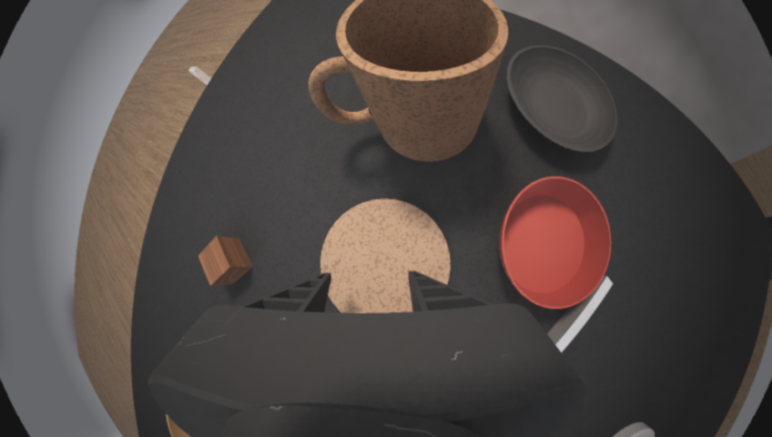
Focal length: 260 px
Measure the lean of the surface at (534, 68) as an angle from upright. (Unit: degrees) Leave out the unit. 54
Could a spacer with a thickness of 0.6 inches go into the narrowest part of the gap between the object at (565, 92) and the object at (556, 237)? Yes
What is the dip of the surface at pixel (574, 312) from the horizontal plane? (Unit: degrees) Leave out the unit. 89
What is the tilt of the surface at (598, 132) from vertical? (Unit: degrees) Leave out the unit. 45
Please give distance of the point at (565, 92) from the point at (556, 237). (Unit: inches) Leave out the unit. 5.4
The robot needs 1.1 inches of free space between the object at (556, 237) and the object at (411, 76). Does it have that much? Yes
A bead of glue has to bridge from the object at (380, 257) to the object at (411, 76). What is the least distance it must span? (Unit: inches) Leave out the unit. 1.4
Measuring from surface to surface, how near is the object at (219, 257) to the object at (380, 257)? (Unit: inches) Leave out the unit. 2.8
